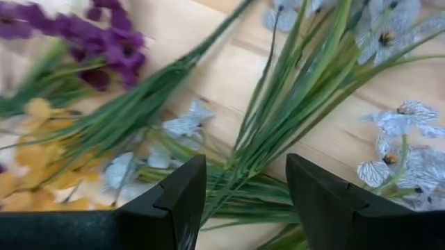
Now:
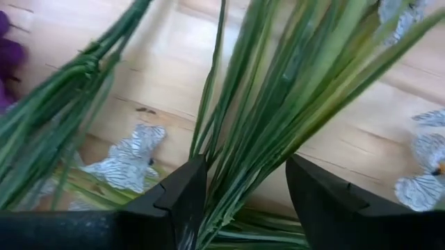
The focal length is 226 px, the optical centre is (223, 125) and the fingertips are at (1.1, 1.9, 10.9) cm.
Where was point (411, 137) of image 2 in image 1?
[374, 137]
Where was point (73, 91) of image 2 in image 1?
[168, 79]
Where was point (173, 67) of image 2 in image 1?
[224, 76]
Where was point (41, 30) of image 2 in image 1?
[156, 49]
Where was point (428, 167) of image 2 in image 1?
[382, 158]
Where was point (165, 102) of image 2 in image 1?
[215, 96]
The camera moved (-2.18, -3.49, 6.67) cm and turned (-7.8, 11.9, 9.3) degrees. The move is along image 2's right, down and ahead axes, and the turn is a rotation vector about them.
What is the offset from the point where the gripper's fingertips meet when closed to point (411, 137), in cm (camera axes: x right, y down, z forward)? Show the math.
Match in image 1: (374, 137)
Lens distortion: small
With the camera's turn undone = (374, 137) rotated by (7.8, -11.9, -9.3) degrees = (312, 88)
Parallax in x = 312 - 411 = -99 px
Pixels from centre = 312 - 223 = 89 px
Depth = (focal length · move right - pixels from centre · move ahead) / parallax = (226 · (-2.18) - 89 · 6.67) / (-99) = (-492.68 - 593.63) / (-99) = -1086.31 / (-99) = 11.0 cm
Right of the camera ≈ 9.3 cm
Down from the camera ≈ 0.6 cm
Offset = (right, down, depth) - fingertips = (9.3, 0.6, 11.0) - (1.1, 1.9, 10.9) = (8.2, -1.3, 0.1) cm
Between the fingers? no
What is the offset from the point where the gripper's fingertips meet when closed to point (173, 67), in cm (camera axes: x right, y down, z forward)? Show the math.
Match in image 1: (224, 76)
Lens distortion: small
With the camera's turn undone = (224, 76) rotated by (7.8, -11.9, -9.3) degrees = (164, 45)
Parallax in y = 45 - 67 = -22 px
Pixels from centre = 45 - 125 = -80 px
Depth = (focal length · move down - pixels from centre · move ahead) / parallax = (226 · (-3.49) - (-80) · 6.67) / (-22) = (-788.74 - (-533.6)) / (-22) = -255.14 / (-22) = 11.6 cm
Right of the camera = (x - centre x) · depth / focal length = (173 - 223) · 11.6 / 226 = -2.6 cm
Down from the camera = (y - centre y) · depth / focal length = (67 - 125) · 11.6 / 226 = -3.0 cm
Offset = (right, down, depth) - fingertips = (-2.6, -3.0, 11.6) - (1.1, 1.9, 10.9) = (-3.7, -4.9, 0.7) cm
Between the fingers? no
